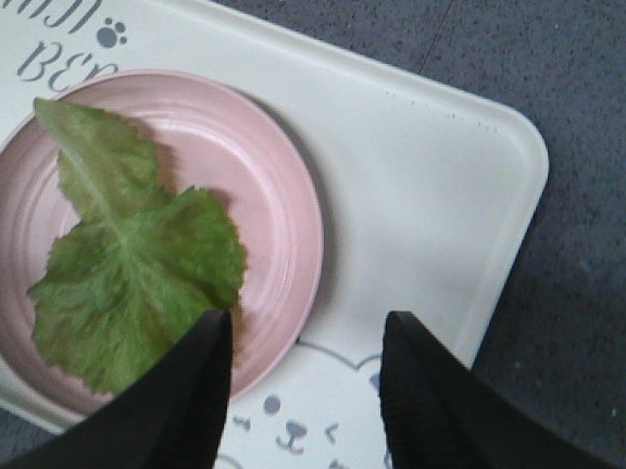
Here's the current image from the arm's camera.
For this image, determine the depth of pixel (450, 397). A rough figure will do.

Roughly 3 in.

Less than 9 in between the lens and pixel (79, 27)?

No.

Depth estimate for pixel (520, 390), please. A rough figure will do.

Roughly 11 in.

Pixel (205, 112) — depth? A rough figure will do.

Roughly 12 in.

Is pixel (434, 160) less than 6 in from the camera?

No.

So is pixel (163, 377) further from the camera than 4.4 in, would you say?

No.

